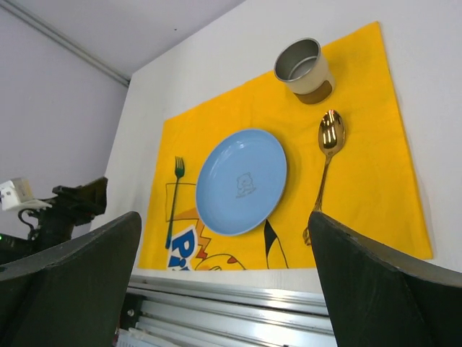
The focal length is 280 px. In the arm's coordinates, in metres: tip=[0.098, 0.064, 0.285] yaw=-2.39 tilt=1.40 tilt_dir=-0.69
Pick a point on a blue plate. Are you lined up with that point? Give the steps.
Blue plate: at (241, 181)
Where the gripper would land if lowered straight down: (368, 275)
Gap right in the image ≈ -0.184 m
Gap up in the image ≈ 0.184 m
Image right, in the arm's axes = (cos(yaw), sin(yaw)) = (cos(-2.39), sin(-2.39)) = (-0.731, -0.683)
Image up, in the arm's axes = (-sin(yaw), cos(yaw)) = (0.683, -0.731)
Move = gap right × image right + gap up × image up = -0.184 × (-0.731, -0.683) + 0.184 × (0.683, -0.731) = (0.260, -0.009) m
Goal = tip + move = (0.098, 0.064) + (0.260, -0.009) = (0.358, 0.055) m
Distance to move = √(0.260² + (-0.009)²) = 0.260 m
Lined up (within 0.02 m)? 0.260 ≥ 0.02, so no
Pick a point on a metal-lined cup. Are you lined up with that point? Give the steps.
Metal-lined cup: at (300, 66)
Where the gripper would land if lowered straight down: (368, 275)
Gap right in the image ≈ -0.025 m
Gap up in the image ≈ 0.334 m
Image right, in the arm's axes = (cos(yaw), sin(yaw)) = (cos(-2.39), sin(-2.39)) = (-0.731, -0.683)
Image up, in the arm's axes = (-sin(yaw), cos(yaw)) = (0.683, -0.731)
Move = gap right × image right + gap up × image up = -0.025 × (-0.731, -0.683) + 0.334 × (0.683, -0.731) = (0.246, -0.227) m
Goal = tip + move = (0.098, 0.064) + (0.246, -0.227) = (0.344, -0.163) m
Distance to move = √(0.246² + (-0.227)²) = 0.335 m
Lined up (within 0.02 m)? 0.335 ≥ 0.02, so no
